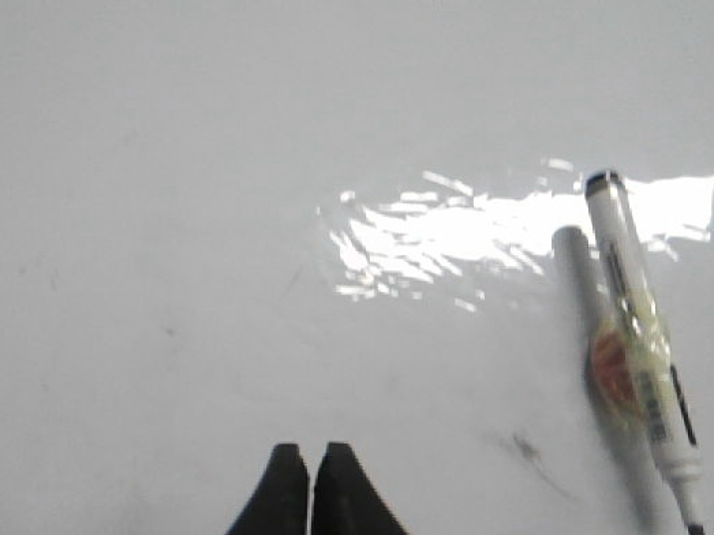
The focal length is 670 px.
Operator: Is the marker less than 7 cm away from the gripper tips or not? Reply YES or NO.
Robot: NO.
